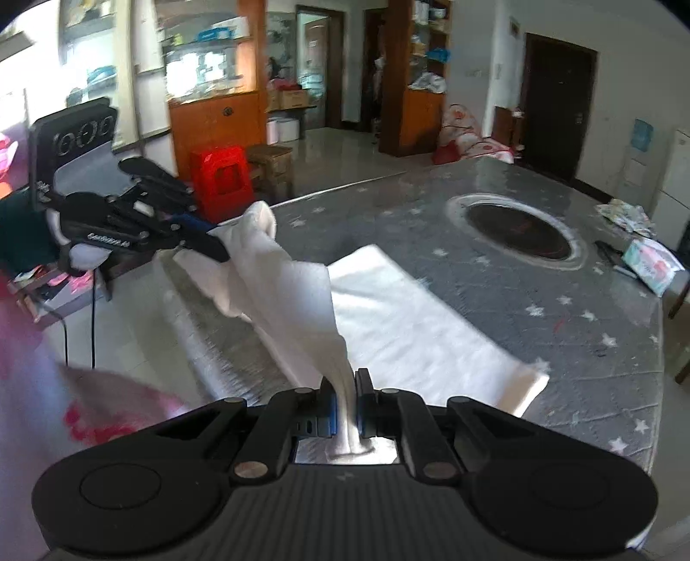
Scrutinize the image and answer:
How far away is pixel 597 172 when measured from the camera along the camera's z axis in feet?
9.834

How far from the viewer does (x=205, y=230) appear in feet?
0.780

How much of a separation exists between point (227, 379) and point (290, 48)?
5141mm

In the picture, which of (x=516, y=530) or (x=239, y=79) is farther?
(x=239, y=79)

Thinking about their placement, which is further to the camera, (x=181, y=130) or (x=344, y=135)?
(x=344, y=135)

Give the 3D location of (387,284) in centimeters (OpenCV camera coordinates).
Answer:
(5.2, -1.8, 39.0)

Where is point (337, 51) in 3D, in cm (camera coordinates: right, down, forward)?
(-12.0, -380.8, 386.1)

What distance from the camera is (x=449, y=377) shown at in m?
0.282

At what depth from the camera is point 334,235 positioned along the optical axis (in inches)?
19.46

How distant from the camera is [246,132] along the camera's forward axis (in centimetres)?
200.4

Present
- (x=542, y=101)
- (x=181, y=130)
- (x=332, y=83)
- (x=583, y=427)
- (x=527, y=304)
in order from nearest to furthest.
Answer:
(x=583, y=427)
(x=527, y=304)
(x=181, y=130)
(x=542, y=101)
(x=332, y=83)

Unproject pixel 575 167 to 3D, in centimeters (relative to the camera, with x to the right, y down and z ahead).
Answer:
(315.1, -179.0, 324.8)

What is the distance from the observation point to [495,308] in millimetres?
372

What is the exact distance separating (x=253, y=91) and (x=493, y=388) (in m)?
2.369

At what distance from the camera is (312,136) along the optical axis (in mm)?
4181

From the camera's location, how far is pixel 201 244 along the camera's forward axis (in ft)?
0.741

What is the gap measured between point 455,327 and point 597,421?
7.81 inches

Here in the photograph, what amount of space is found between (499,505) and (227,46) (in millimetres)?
2621

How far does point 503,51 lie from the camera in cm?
265.7

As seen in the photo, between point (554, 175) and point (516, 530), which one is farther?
point (554, 175)

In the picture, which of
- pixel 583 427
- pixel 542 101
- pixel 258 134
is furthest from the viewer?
pixel 542 101

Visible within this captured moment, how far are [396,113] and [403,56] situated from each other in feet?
2.244

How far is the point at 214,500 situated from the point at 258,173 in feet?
7.432
